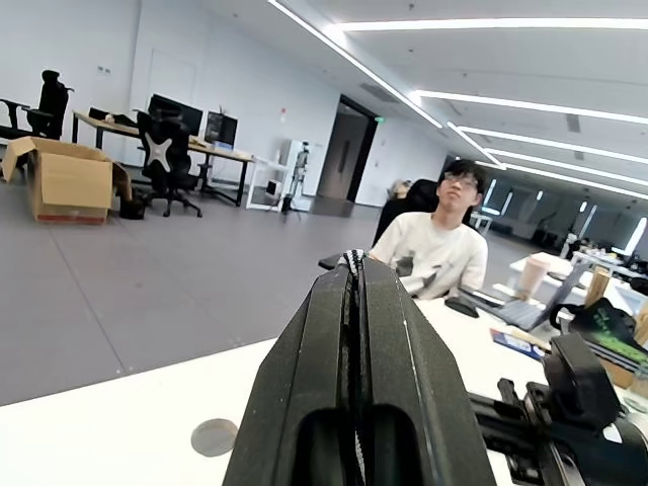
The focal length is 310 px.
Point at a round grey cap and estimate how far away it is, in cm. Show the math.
Pixel: (215, 437)
Opposite edges: (214, 418), (214, 456)
Size in the image = 456 - 418 = 38 px
Real size: about 4.2 cm
Depth = focal length * real size / size in the image = 310 * 4.2 / 38 = 34.3 cm
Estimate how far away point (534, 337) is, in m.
0.930
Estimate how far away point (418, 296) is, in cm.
115.8
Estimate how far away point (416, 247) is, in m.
1.155
